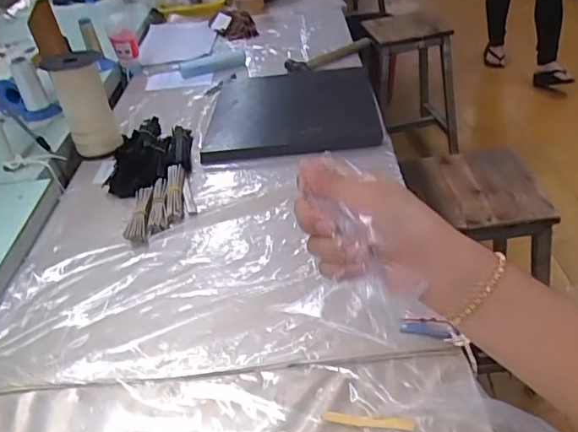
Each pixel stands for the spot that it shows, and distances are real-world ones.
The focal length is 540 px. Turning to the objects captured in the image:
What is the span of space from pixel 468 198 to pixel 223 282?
628 mm

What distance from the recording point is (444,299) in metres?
0.346

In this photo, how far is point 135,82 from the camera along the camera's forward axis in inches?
46.00

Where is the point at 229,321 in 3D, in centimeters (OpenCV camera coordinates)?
(-6.4, 11.5, 58.0)

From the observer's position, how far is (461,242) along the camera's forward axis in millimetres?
351

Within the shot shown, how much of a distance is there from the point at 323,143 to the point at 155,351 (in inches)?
17.60

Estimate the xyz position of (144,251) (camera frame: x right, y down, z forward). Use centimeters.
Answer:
(-18.9, 4.6, 70.5)

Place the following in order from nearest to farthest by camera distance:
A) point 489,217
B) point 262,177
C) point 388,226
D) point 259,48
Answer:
point 388,226 < point 262,177 < point 489,217 < point 259,48

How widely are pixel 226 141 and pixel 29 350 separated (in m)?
0.435

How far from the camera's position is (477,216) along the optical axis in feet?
3.404

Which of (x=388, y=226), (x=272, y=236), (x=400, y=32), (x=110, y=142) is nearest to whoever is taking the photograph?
(x=388, y=226)

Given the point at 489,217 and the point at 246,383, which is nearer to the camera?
the point at 246,383

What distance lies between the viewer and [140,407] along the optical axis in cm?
50.9

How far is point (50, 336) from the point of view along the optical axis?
59.7 centimetres

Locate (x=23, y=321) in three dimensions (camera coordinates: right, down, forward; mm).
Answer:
(-304, 121, 620)

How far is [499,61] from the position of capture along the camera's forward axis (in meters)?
2.650

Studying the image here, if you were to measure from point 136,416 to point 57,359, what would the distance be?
123 mm

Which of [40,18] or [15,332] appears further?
[40,18]

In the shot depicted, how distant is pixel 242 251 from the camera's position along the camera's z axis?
2.248 ft

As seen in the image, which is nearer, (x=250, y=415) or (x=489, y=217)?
(x=250, y=415)

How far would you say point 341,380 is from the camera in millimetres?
510

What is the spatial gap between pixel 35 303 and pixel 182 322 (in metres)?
0.194

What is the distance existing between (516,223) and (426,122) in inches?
45.82
